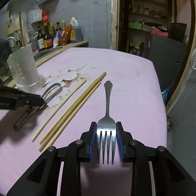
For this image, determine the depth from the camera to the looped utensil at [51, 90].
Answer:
The looped utensil at [51, 90] appears at a camera distance of 8.3 in.
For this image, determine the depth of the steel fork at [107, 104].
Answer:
The steel fork at [107, 104] appears at a camera distance of 6.6 in.
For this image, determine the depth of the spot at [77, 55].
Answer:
The spot at [77, 55] appears at a camera distance of 14.8 in.
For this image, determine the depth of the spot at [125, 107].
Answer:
The spot at [125, 107] appears at a camera distance of 6.4 in.
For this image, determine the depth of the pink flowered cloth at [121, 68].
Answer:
The pink flowered cloth at [121, 68] appears at a camera distance of 11.0 in.
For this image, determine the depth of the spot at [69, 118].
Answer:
The spot at [69, 118] appears at a camera distance of 6.0 in.
